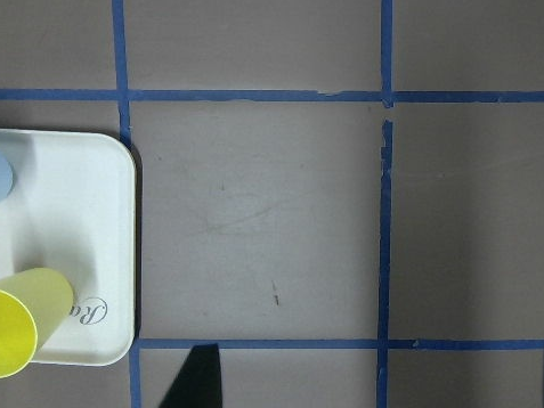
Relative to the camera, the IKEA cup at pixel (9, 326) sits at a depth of 470 millimetres.
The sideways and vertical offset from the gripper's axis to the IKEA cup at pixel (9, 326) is 307 millimetres left and 121 millimetres down.
